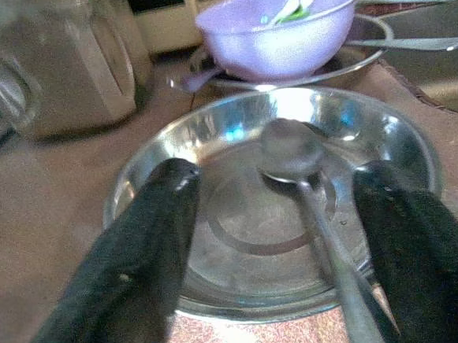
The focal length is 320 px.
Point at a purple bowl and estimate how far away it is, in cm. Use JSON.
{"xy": [255, 52], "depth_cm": 23.8}
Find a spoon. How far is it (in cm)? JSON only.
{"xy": [293, 150], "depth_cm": 18.6}
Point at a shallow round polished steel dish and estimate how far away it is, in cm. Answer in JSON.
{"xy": [255, 269], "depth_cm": 14.9}
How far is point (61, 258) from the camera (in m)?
0.181
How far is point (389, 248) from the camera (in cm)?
7.5
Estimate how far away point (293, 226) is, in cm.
16.5
